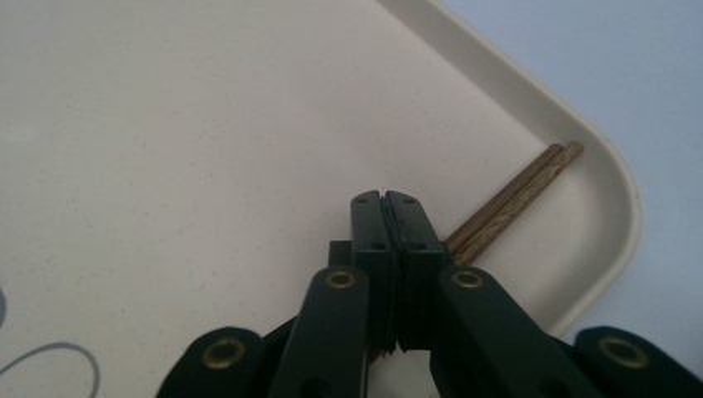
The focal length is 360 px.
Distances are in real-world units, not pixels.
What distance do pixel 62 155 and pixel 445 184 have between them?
0.435 ft

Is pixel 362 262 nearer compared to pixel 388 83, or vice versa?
pixel 362 262

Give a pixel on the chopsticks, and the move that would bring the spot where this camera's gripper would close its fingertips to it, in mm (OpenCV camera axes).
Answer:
(513, 199), offset (42, -8, 0)

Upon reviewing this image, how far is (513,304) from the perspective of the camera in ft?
0.209

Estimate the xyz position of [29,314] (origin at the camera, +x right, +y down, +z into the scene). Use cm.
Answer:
(-9.4, 3.3, 10.4)

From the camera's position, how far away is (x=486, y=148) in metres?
0.126

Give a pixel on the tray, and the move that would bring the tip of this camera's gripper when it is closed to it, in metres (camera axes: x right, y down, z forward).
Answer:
(612, 194), offset (0.073, -0.010, -0.001)

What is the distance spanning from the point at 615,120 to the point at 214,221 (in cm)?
14.9

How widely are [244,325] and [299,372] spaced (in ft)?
0.193

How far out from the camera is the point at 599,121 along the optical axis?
0.437ft

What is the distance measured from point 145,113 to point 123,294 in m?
0.065

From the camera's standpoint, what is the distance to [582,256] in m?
0.110

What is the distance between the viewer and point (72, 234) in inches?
4.47

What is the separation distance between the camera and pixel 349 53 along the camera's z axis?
0.142 m

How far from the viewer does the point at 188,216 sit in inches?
4.57

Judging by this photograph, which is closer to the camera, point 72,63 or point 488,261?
point 488,261

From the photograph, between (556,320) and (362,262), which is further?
(556,320)

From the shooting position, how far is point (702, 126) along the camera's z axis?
0.133m

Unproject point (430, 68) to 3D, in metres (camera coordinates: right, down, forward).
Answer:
(0.031, -0.051, 0.139)
